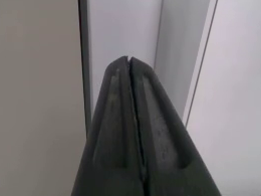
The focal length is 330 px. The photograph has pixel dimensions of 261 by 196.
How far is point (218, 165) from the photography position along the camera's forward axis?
762mm

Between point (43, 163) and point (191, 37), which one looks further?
point (43, 163)

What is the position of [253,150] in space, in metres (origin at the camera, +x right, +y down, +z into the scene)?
(0.254, 0.108, 0.731)

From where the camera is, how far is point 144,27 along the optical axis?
0.797m

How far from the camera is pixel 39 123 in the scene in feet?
1.961

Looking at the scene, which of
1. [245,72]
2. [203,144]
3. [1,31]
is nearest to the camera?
[1,31]

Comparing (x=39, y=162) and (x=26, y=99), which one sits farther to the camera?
(x=39, y=162)

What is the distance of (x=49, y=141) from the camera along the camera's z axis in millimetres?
637

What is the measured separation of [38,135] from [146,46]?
0.361m

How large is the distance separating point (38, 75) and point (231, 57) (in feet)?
0.993

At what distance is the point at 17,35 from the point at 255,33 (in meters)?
0.346

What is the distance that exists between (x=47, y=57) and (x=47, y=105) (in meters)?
0.107

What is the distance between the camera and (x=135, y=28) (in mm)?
797

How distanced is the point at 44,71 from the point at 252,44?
1.050 ft

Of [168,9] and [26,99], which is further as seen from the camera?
[168,9]

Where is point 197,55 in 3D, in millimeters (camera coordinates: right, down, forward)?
(101, -66, 528)

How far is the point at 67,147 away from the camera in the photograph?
2.150 ft

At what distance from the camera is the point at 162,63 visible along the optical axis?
30.77 inches

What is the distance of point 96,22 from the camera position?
0.773 meters

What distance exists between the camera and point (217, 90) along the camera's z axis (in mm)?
584

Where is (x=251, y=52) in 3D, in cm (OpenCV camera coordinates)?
(18.5, -7.0, 53.3)

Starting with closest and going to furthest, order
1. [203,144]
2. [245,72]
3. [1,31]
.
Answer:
[1,31] < [245,72] < [203,144]

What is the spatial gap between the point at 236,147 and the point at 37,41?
1.527 feet
